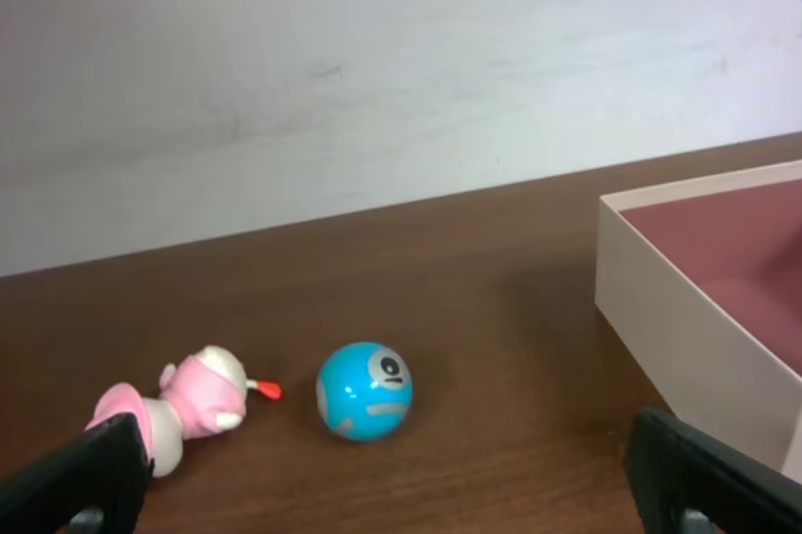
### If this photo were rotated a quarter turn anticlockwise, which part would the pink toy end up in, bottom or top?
Bottom

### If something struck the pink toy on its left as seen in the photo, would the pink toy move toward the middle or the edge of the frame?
The middle

